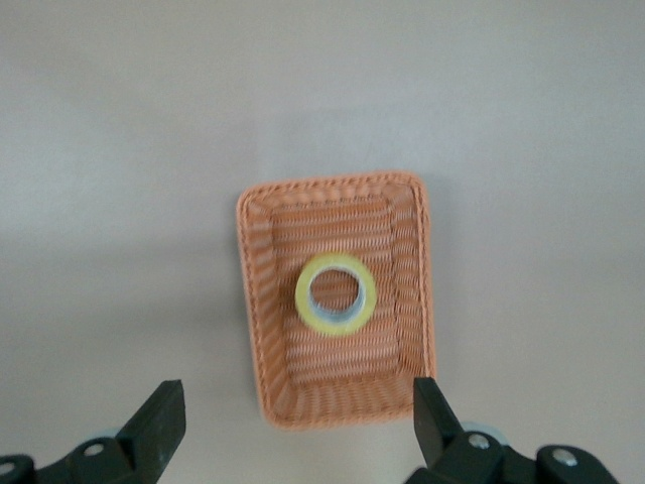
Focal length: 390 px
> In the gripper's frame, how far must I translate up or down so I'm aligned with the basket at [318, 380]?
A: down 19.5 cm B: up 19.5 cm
A
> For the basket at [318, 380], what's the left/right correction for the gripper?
right 0.5 cm
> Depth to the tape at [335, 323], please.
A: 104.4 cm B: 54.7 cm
B
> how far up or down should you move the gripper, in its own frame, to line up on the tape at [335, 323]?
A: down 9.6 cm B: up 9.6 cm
A
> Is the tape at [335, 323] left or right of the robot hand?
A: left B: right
B
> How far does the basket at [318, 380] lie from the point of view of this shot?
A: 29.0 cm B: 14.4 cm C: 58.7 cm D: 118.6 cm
C
